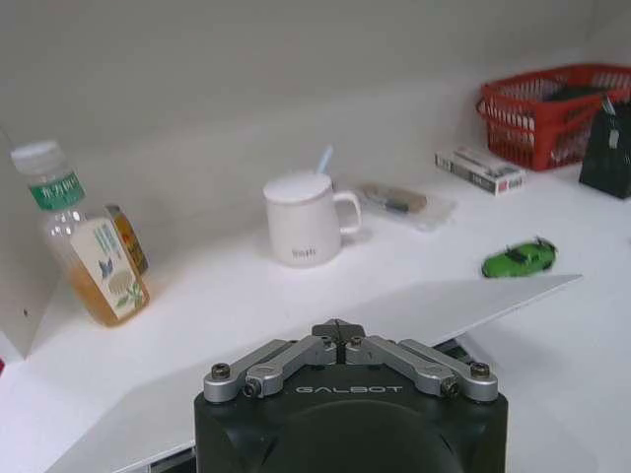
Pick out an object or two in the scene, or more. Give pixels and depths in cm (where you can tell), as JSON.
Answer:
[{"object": "red basket", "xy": [553, 114], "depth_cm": 55.8}, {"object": "green toy car", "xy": [521, 258], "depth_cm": 42.3}, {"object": "laptop", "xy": [297, 335]}]

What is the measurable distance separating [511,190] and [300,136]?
340 millimetres

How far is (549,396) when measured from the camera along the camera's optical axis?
0.310 metres

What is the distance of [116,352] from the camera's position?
0.409m

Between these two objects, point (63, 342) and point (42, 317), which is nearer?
point (63, 342)

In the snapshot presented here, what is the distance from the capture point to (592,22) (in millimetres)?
697

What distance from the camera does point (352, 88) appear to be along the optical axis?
0.623 m

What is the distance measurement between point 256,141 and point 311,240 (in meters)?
0.235

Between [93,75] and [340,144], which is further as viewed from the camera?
[340,144]

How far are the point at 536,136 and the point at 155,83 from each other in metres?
0.564

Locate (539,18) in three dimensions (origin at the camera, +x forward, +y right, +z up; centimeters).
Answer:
(66.4, 38.3, 38.7)

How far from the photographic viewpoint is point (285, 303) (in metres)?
0.443

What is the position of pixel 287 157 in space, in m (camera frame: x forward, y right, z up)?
(0.647, -0.049, 0.142)

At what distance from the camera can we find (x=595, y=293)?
39.7cm

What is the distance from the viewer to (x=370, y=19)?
57.8 centimetres

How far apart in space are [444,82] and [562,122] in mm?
200

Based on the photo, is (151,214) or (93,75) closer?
(93,75)

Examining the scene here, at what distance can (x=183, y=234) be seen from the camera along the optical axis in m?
0.602
